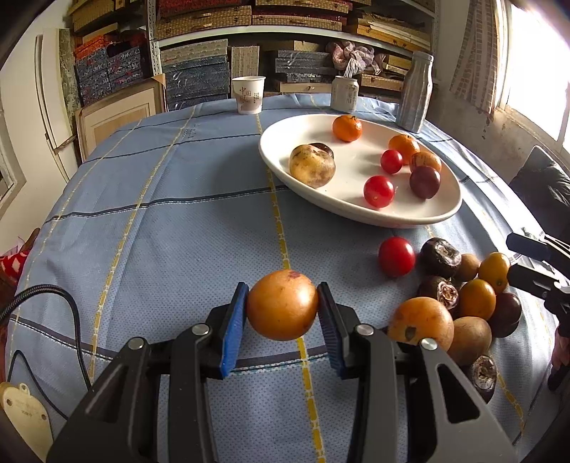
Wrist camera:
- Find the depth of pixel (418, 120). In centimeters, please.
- It's about 39.5 cm away.
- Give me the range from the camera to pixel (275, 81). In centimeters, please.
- It's 109.5 cm away.
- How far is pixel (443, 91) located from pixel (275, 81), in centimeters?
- Around 124.9 cm, point to point.
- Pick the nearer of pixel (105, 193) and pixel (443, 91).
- Pixel (105, 193), it seems.
